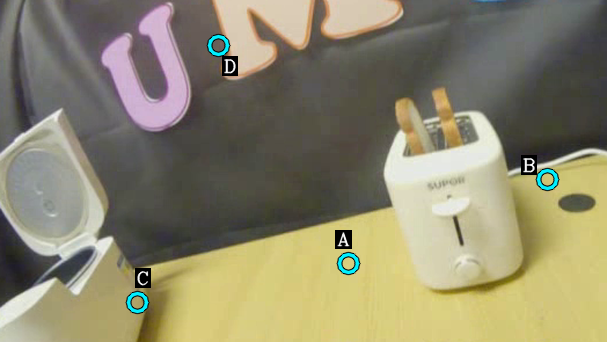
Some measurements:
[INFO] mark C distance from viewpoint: 22.0 inches
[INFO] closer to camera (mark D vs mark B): mark B
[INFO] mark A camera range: 20.7 inches
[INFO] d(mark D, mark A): 21.4 inches
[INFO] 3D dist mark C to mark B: 29.2 inches
